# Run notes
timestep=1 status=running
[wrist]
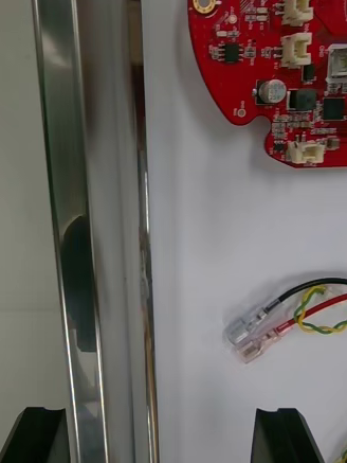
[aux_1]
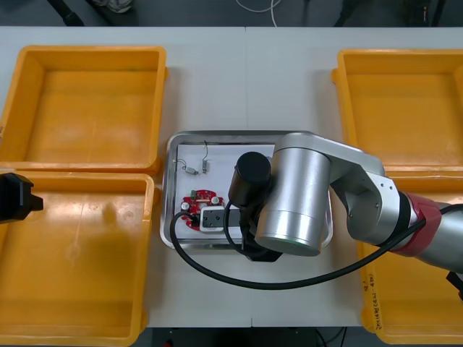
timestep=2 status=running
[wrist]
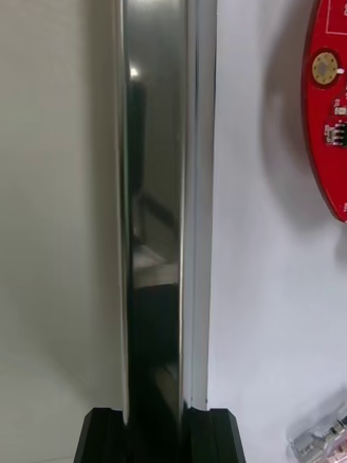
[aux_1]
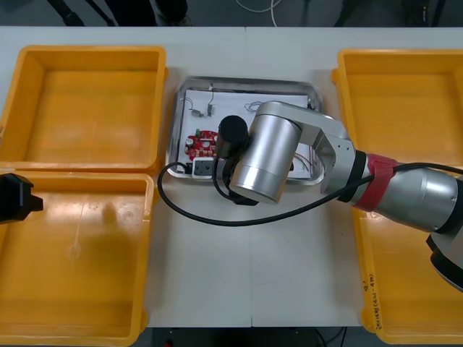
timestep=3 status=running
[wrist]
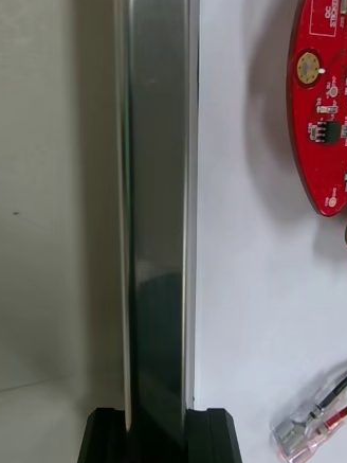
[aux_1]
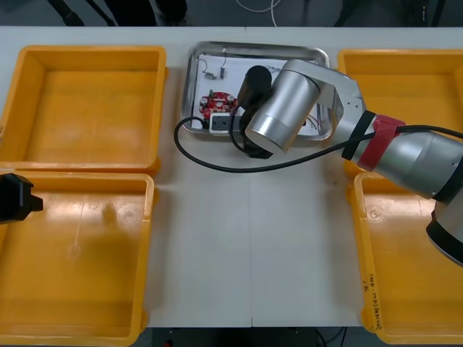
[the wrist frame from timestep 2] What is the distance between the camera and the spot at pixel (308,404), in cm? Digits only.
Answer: 15.5
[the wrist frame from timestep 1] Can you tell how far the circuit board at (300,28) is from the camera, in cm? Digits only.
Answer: 11.3
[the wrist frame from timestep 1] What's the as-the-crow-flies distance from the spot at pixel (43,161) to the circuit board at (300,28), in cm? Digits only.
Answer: 8.9
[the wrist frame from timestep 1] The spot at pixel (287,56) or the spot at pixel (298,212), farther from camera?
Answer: spot at pixel (298,212)
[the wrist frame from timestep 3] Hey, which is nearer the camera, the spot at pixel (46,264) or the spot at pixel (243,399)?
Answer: spot at pixel (46,264)
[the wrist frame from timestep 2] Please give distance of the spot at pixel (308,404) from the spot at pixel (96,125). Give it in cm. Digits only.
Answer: 12.4
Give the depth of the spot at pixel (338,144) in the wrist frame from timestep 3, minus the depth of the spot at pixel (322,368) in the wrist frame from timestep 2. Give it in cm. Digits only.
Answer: -3.5
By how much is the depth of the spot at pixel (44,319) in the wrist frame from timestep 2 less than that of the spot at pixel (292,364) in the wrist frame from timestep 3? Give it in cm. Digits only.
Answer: 3.5
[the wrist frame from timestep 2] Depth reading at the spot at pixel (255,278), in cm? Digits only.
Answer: 13.6
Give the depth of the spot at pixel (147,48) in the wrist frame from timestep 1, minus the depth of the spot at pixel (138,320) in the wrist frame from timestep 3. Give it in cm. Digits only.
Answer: 4.3
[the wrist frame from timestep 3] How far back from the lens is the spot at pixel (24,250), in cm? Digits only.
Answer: 9.4
